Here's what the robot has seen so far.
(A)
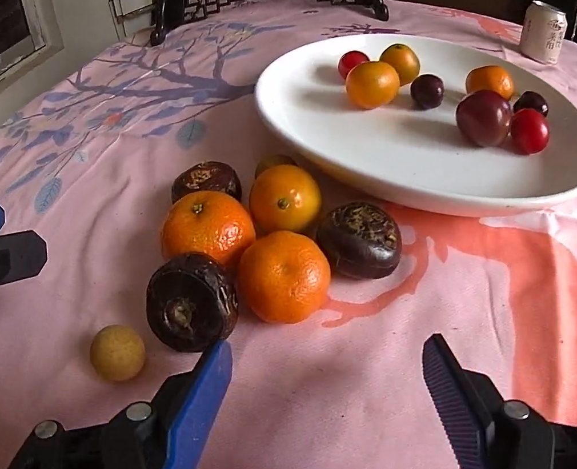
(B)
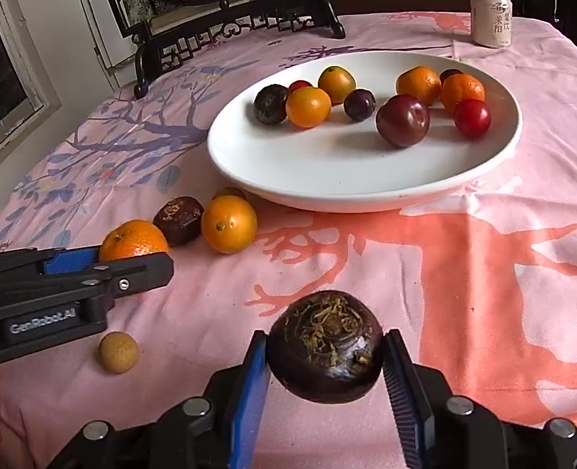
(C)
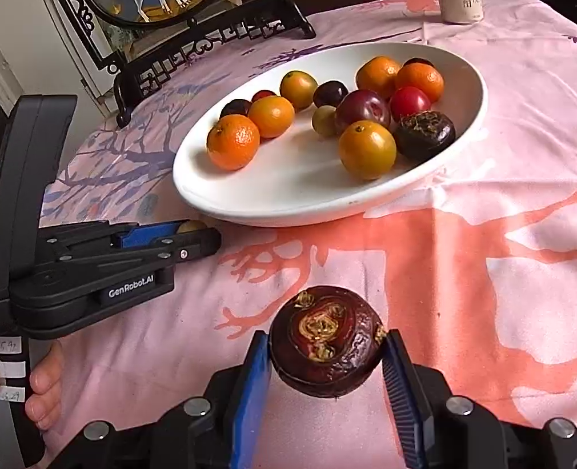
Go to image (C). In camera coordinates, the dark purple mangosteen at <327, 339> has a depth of 11 cm.
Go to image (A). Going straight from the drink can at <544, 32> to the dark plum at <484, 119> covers 34 cm.
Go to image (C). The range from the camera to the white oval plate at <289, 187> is 24 cm.
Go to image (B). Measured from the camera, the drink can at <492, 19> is 37 cm away.
